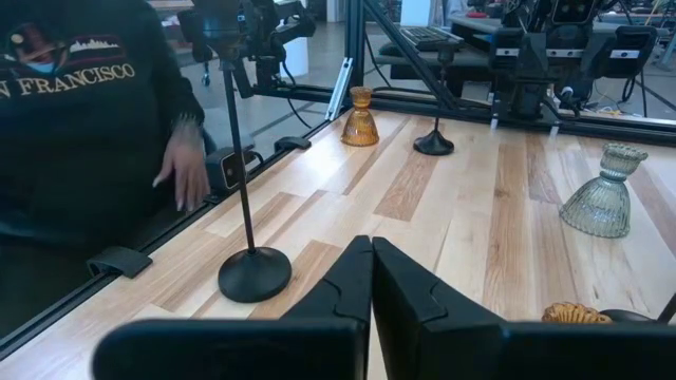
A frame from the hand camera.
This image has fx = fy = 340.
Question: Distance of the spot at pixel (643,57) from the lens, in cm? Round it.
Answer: roughly 42 cm

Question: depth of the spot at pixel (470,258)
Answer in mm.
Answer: roughly 347 mm

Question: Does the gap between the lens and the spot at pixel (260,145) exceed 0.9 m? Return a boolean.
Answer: false

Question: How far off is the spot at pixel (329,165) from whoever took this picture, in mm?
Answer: roughly 532 mm

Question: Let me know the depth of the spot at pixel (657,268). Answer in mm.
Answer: roughly 333 mm

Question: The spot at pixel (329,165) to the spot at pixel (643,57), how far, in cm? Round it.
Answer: roughly 43 cm

